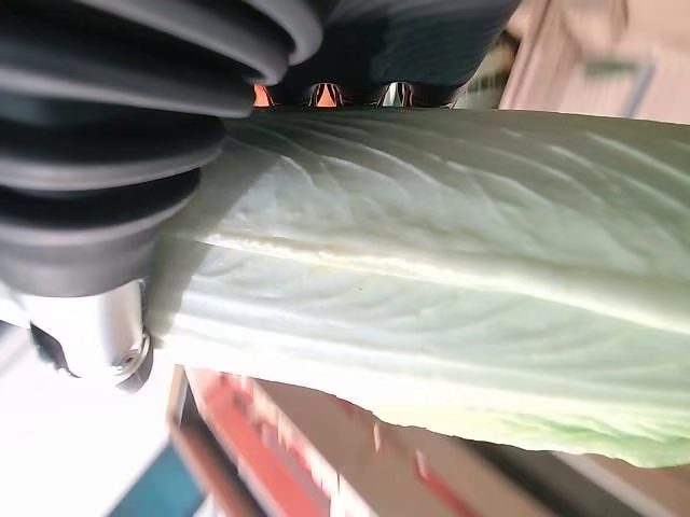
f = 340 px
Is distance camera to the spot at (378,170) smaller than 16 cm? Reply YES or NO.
YES
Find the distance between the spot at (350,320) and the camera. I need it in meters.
About 0.085 m from the camera.
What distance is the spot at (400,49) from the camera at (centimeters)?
I'd estimate 7.5 cm.
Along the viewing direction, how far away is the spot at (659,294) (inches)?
2.8 in or so.
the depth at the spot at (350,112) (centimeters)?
8.9 cm or so.
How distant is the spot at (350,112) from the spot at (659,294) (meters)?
It comes to 0.081 m.
